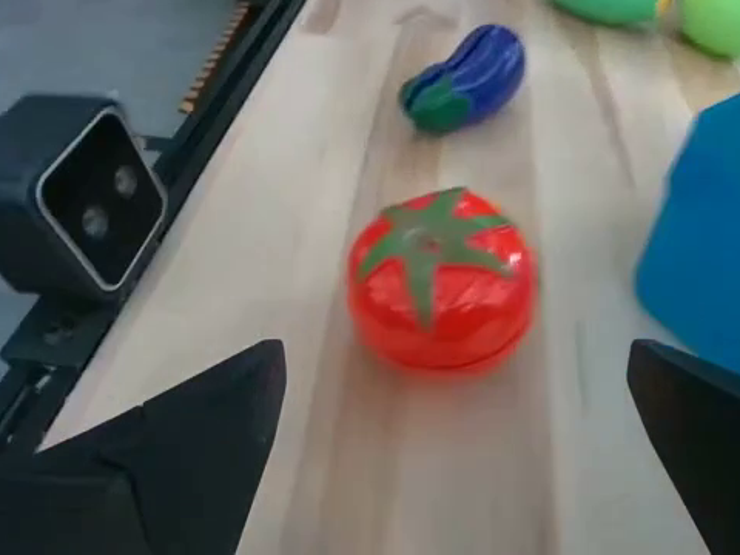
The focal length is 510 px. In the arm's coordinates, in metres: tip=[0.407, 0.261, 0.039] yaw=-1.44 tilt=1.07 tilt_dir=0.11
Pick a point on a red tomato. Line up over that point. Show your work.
Red tomato: at (440, 281)
Spot straight below the gripper: (452, 446)
Error right in the image ~ -0.006 m
Error up in the image ~ 0.024 m
Image right, in the arm's axes = (cos(yaw), sin(yaw)) = (cos(-1.44), sin(-1.44)) = (0.130, -0.991)
Image up, in the arm's axes = (-sin(yaw), cos(yaw)) = (0.991, 0.130)
Move = error right * image right + error up * image up = -0.006 * (0.130, -0.991) + 0.024 * (0.991, 0.130) = (0.023, 0.009) m
Target = tip + move = (0.407, 0.261) + (0.023, 0.009) = (0.430, 0.270) m
Length of the move = sqrt(0.023**2 + 0.009**2) = 0.025 m
Lined up before the move (within 0.02 m)? 0.025 >= 0.02, so no
